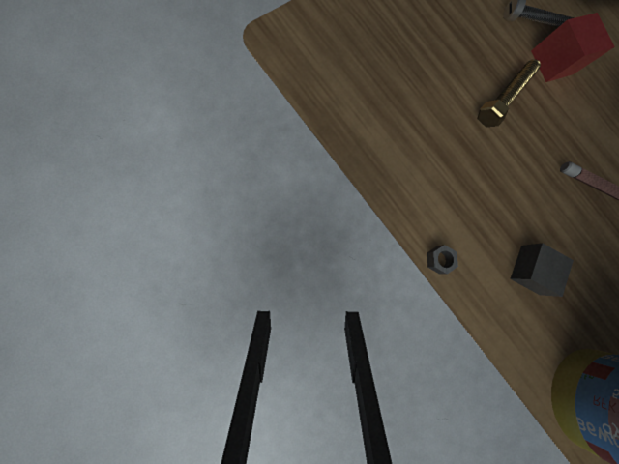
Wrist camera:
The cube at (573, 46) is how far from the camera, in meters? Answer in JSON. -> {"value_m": 0.203}
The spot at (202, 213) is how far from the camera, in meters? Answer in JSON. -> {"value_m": 0.173}
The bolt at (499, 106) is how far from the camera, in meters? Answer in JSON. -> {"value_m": 0.197}
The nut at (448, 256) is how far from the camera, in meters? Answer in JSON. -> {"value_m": 0.187}
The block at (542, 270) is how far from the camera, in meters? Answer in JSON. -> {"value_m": 0.182}
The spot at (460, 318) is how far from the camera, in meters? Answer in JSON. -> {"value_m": 0.186}
